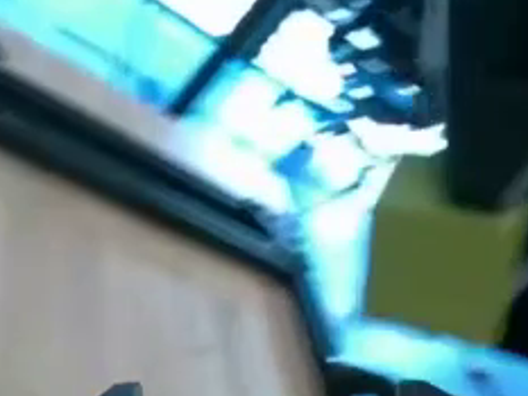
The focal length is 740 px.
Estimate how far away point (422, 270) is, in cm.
15.6
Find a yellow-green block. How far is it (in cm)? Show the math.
Pixel: (445, 272)
Edge pixels: (373, 232), (522, 262)
Apparent size = sqrt((522 - 373)^2 + (262 - 232)^2) = 152 px
Real size: about 3.1 cm
Distance from the camera = focal length * real size / apparent size = 740 * 3.1 / 152 = 15.1 cm
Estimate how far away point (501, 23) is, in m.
0.181
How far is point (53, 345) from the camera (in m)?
0.408
